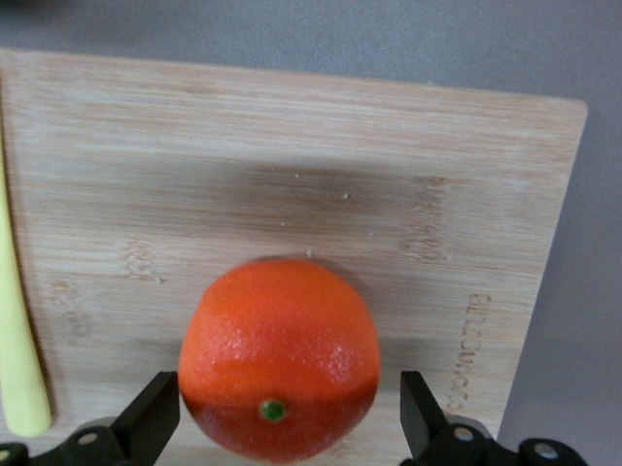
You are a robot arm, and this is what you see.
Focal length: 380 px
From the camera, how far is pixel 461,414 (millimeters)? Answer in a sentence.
Seen from the camera, pixel 461,414 lies at a depth of 187 millimeters.

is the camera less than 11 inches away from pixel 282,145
yes

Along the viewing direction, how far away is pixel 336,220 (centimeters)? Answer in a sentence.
Looking through the camera, pixel 336,220 is about 15.8 centimeters away.

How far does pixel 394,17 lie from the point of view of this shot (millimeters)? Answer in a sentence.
Pixel 394,17 sits 147 millimeters from the camera.

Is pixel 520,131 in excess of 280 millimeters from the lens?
no

